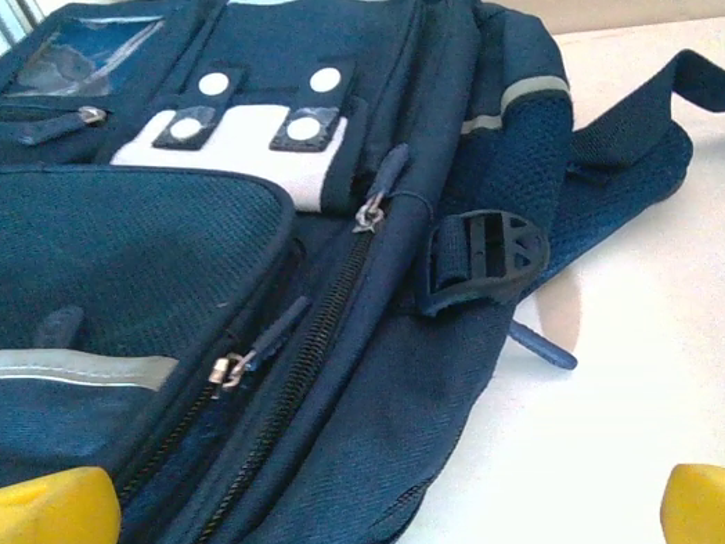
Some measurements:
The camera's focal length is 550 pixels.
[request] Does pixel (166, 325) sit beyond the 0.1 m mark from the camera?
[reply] Yes.
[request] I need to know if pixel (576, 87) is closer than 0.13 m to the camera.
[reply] No.
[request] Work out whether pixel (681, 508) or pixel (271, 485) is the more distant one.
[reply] pixel (271, 485)
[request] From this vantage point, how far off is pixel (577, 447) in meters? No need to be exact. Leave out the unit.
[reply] 0.17
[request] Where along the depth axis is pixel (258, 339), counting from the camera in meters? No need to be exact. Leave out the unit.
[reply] 0.15
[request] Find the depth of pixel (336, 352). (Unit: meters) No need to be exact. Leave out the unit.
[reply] 0.15
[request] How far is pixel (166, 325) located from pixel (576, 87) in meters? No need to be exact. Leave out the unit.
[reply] 0.28
